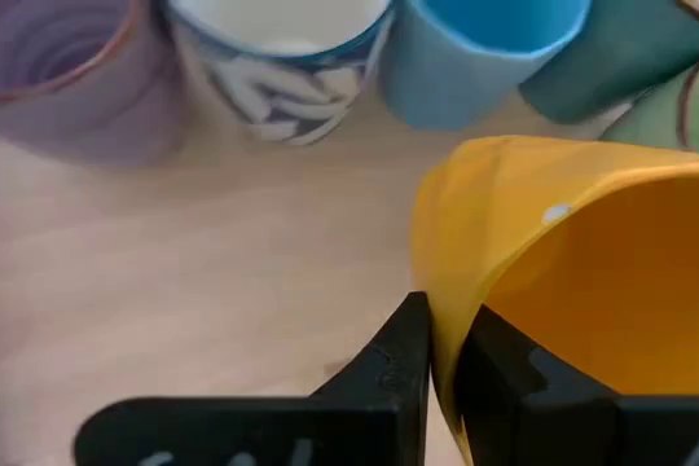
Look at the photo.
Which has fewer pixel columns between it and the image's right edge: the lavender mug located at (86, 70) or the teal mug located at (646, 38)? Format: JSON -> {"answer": "the teal mug"}
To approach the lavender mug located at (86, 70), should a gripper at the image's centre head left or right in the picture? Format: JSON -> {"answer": "left"}
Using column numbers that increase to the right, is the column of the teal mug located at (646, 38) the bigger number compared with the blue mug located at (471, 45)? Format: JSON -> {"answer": "yes"}
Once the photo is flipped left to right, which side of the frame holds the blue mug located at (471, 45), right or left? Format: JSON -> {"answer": "left"}
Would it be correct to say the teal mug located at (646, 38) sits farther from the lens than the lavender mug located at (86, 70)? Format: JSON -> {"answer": "yes"}
